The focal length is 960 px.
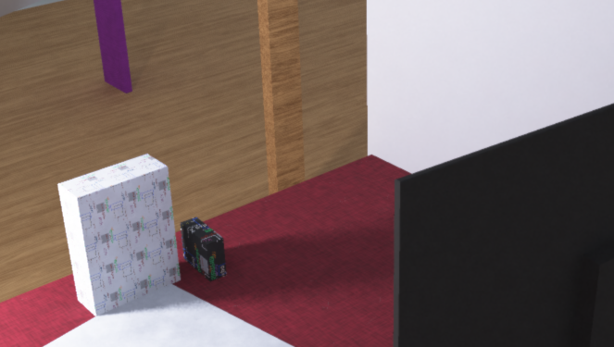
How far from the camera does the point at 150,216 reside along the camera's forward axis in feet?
4.75

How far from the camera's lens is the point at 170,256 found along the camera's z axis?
1.50 metres

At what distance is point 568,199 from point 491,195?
0.12 metres

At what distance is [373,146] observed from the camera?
190.0 cm

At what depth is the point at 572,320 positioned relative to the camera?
1.07m

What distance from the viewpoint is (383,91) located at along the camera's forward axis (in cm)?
182.1

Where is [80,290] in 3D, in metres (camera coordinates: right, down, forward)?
(-0.346, 0.178, 1.467)

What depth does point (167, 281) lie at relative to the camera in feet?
4.96

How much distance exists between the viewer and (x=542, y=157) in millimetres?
937

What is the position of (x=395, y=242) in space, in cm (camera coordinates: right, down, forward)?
(8.1, 6.4, 87.4)

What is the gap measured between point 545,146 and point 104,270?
74.8cm

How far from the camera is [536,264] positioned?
3.272 feet

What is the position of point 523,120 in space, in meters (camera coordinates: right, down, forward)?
(0.355, -0.087, 1.560)

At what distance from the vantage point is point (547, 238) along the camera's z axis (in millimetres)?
991
